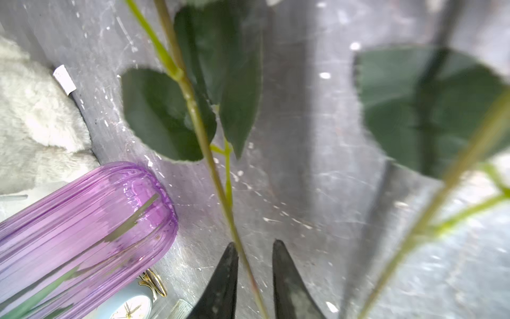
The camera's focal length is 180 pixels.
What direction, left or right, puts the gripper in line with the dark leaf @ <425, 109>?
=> right
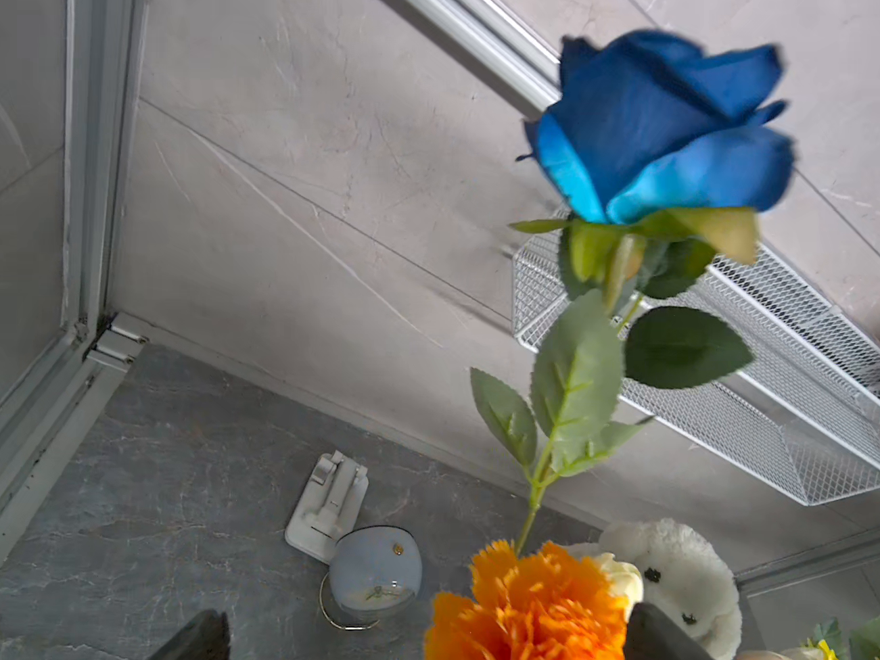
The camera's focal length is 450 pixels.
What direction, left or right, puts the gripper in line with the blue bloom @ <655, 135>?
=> right
